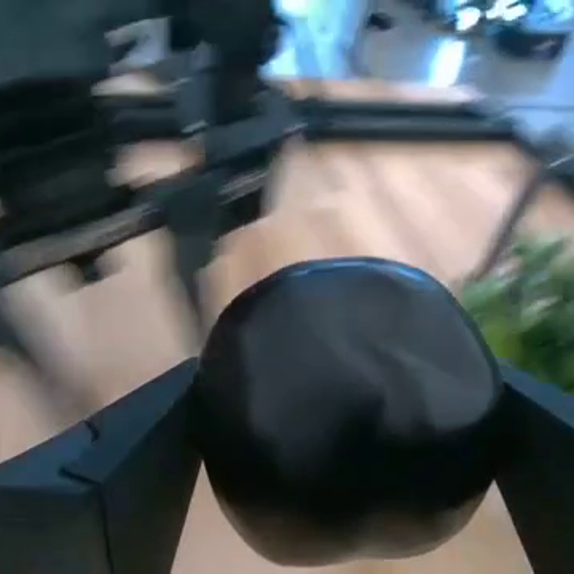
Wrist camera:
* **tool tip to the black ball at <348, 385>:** 2.9 centimetres.
